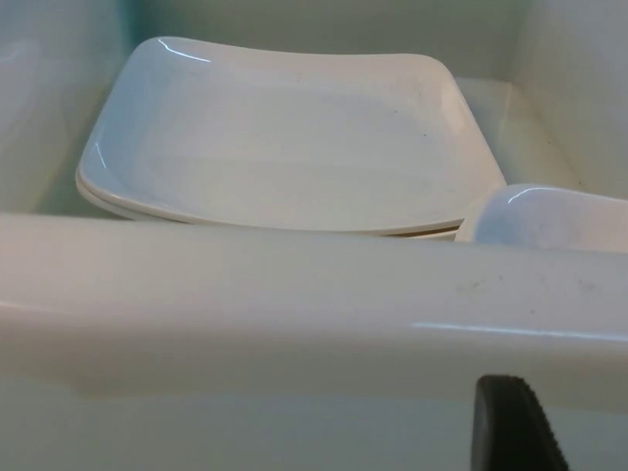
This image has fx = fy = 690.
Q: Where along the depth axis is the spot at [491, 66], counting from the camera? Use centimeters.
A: Approximately 57.2 cm.
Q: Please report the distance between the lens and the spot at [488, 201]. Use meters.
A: Approximately 0.307 m.
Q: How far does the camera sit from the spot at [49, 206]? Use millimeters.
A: Approximately 402 mm.
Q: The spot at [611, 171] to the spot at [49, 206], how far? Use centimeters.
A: Approximately 32.9 cm.
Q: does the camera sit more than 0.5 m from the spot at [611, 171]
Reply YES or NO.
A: NO.
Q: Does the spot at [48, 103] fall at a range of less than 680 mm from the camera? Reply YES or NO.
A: YES.
